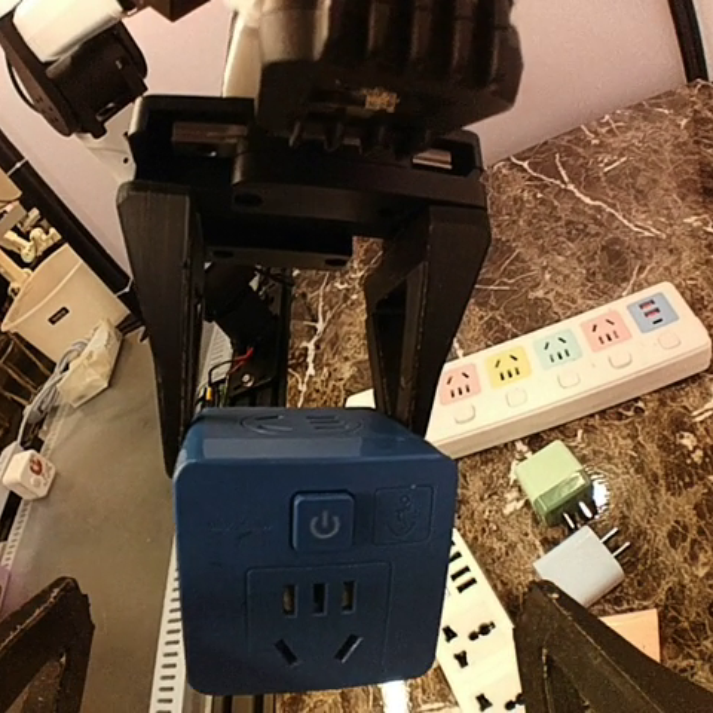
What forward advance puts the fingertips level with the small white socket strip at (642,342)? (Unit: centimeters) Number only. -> 23
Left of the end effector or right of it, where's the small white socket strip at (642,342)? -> right
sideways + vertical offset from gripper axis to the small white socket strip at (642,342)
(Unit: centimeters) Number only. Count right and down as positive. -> (25, 4)
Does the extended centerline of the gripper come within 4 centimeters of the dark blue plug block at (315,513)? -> yes
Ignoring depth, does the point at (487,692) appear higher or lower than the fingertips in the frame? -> lower
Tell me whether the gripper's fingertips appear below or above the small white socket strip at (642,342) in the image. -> below
